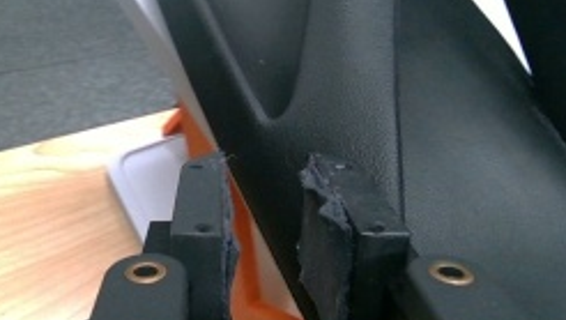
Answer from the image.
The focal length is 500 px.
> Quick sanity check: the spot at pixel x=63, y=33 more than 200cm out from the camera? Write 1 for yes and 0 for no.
0
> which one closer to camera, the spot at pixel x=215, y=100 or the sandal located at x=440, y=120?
spot at pixel x=215, y=100
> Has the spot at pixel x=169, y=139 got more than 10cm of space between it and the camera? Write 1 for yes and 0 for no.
1
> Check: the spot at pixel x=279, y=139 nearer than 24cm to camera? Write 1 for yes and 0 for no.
1
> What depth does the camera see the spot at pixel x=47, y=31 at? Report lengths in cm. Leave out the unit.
122.5
